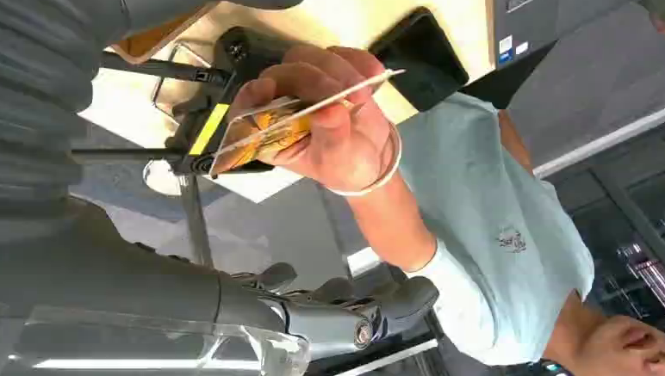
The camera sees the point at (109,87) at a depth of 365 millimetres.
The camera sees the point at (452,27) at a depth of 439 millimetres.
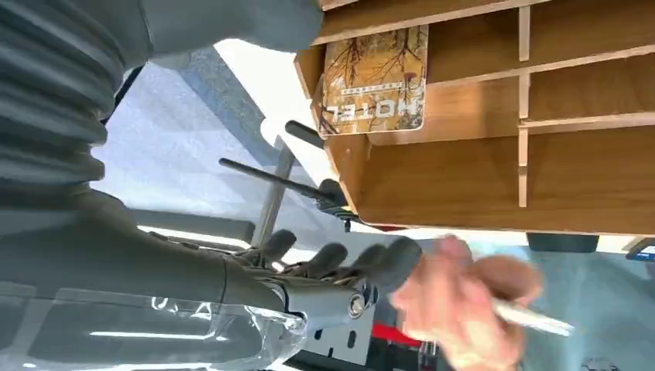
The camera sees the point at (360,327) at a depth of 985 millimetres.
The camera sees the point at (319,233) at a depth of 3094 millimetres.
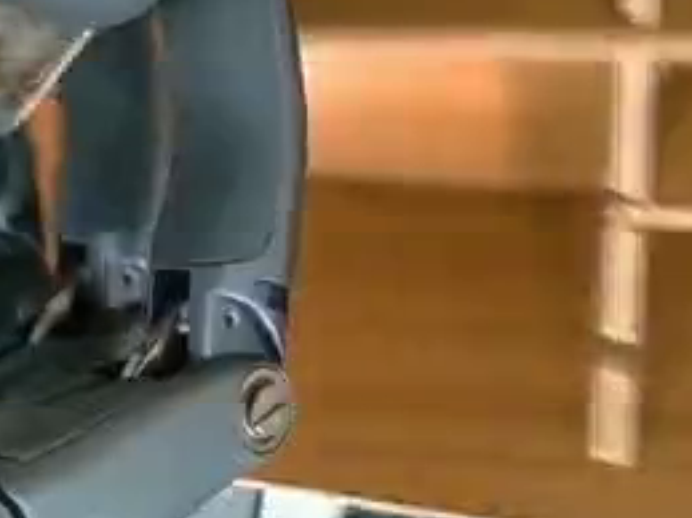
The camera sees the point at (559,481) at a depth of 212 millimetres.
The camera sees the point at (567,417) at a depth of 217 millimetres.
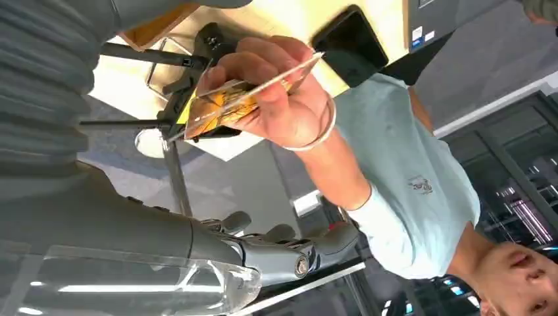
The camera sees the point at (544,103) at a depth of 3001 millimetres.
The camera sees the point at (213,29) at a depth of 310 millimetres.
